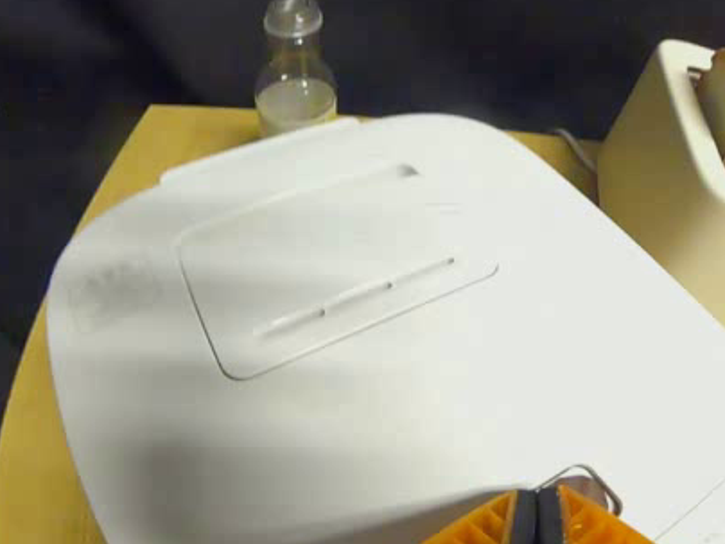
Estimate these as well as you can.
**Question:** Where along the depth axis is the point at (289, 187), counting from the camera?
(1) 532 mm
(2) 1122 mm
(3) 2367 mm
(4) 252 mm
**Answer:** (4)

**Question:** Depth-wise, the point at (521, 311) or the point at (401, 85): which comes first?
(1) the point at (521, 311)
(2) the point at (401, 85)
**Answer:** (1)

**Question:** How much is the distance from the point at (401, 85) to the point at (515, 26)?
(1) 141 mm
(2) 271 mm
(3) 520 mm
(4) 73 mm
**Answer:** (1)

